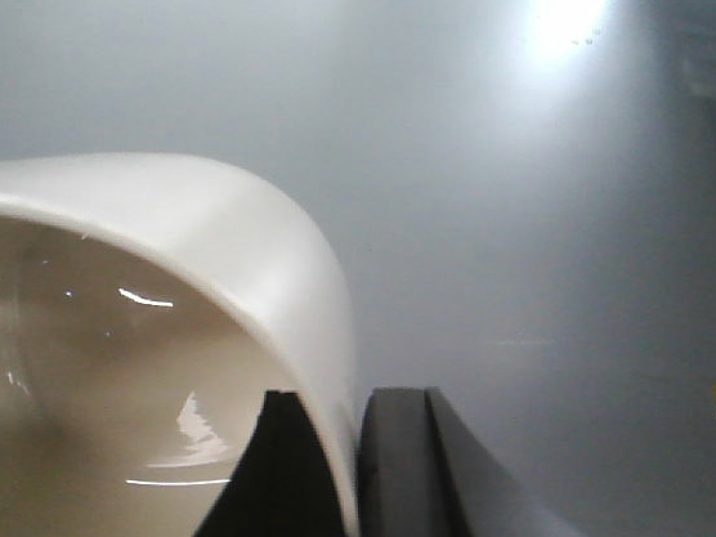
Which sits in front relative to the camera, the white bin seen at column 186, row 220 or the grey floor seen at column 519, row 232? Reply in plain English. Between the white bin seen at column 186, row 220 and the grey floor seen at column 519, row 232, the one that comes first in depth is the white bin.
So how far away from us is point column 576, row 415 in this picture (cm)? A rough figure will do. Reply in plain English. Relative to the camera, point column 576, row 415 sits at a depth of 121 centimetres.
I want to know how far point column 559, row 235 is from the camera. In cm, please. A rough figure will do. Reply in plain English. Relative to the camera, point column 559, row 235 sits at a depth of 110 centimetres.
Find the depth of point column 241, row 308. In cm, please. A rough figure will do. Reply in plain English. Point column 241, row 308 has a depth from the camera of 9 centimetres.
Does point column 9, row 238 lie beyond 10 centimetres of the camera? Yes.
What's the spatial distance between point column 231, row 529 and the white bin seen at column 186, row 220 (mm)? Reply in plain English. The segment joining point column 231, row 529 and the white bin seen at column 186, row 220 has a length of 44 millimetres.
